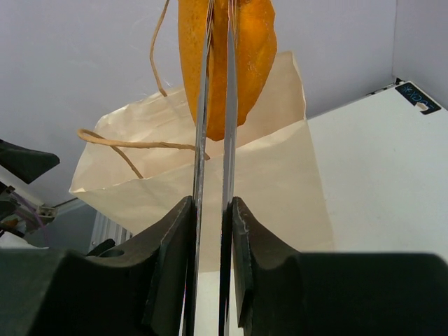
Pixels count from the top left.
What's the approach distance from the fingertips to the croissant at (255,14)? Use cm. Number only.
9.1
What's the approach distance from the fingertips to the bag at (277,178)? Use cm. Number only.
8.0
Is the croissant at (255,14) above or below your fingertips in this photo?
Above
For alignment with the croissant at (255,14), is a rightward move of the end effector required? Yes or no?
Yes
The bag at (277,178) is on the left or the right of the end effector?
right
